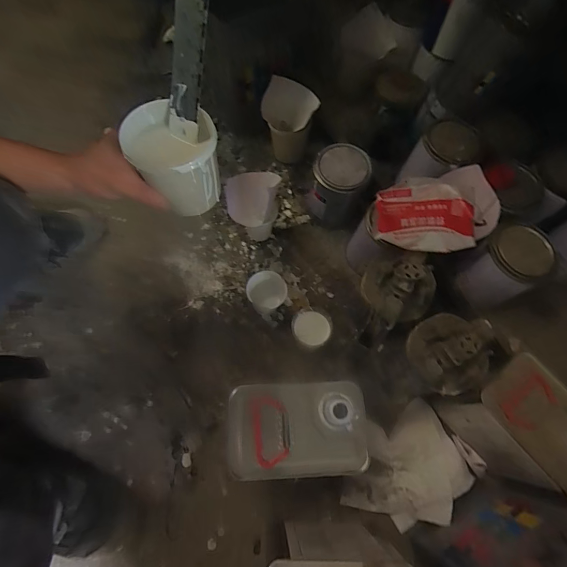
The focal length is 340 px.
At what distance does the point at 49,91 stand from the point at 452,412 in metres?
1.219

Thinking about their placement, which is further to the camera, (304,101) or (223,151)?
(223,151)

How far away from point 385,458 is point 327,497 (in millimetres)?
113

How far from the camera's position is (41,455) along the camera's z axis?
0.543 m

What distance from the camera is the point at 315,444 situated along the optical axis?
1.429ft

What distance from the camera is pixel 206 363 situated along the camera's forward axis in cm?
61.0

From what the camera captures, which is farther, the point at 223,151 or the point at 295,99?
the point at 223,151

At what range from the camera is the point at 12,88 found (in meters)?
0.926

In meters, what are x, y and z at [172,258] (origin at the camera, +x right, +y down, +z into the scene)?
(-0.223, -0.049, 0.681)

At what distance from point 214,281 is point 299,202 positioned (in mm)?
252

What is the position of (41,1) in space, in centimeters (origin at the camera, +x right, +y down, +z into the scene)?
(-59.0, -68.9, 82.9)

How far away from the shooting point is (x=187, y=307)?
0.648 meters

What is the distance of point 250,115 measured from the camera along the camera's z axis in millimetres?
762

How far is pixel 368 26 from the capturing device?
673 mm

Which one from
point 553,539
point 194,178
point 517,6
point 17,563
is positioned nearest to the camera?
point 17,563

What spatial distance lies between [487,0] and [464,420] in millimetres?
662

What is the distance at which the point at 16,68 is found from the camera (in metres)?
0.910

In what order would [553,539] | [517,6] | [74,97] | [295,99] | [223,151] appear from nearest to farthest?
1. [553,539]
2. [517,6]
3. [295,99]
4. [223,151]
5. [74,97]

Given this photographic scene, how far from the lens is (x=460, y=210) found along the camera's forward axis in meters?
0.469

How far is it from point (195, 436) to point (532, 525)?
475 mm

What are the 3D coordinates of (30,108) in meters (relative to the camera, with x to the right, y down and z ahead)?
(-0.701, -0.484, 0.941)

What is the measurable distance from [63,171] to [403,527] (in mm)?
681

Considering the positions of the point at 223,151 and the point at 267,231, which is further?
the point at 223,151
